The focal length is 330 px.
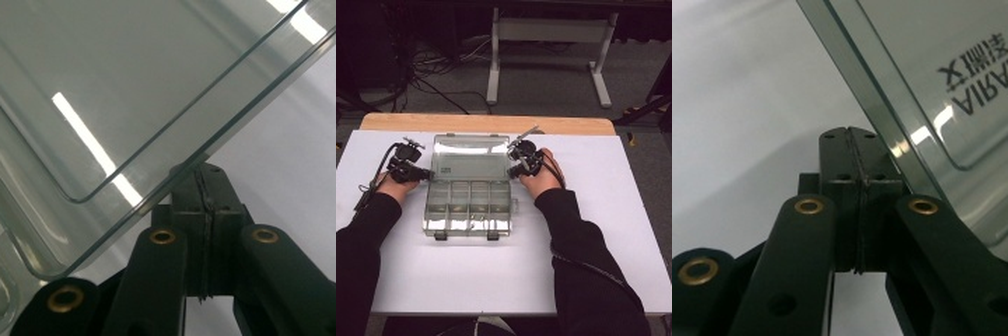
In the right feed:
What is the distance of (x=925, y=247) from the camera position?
65mm

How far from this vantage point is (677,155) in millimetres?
101

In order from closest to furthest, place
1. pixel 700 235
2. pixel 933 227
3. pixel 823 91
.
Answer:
pixel 933 227
pixel 700 235
pixel 823 91

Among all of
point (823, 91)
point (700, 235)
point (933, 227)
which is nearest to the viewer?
point (933, 227)

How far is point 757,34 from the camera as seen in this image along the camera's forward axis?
0.389 ft

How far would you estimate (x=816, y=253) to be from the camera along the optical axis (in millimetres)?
63

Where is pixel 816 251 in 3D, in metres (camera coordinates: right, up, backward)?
(-0.005, -0.016, -0.064)

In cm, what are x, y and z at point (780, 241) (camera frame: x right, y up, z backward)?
(-1.2, -1.5, -6.6)

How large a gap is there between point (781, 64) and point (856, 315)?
3.49 inches

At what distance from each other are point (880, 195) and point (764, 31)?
77mm

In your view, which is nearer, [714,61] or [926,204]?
[926,204]

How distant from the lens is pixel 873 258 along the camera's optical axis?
0.087 metres

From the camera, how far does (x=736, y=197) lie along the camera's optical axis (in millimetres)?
102

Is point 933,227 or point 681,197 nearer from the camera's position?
point 933,227

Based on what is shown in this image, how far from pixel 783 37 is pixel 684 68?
0.121 ft

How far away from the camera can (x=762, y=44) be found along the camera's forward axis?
0.118 m

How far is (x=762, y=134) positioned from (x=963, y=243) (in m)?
0.072

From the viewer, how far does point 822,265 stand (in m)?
0.060

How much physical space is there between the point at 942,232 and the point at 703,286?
0.048 m

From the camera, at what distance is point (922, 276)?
0.064 m

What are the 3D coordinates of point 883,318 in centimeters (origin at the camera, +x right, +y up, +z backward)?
(1.3, -4.7, -10.4)

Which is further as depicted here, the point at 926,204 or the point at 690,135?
the point at 690,135
